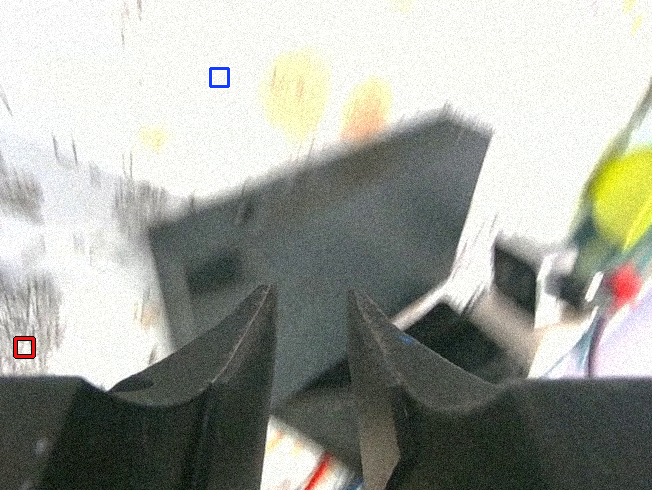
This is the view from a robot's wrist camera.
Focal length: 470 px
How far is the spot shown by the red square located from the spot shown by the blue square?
Roughly 9.9 cm in a straight line.

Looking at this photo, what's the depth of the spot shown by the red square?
13.8 cm.

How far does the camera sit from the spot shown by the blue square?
Roughly 13.6 cm.

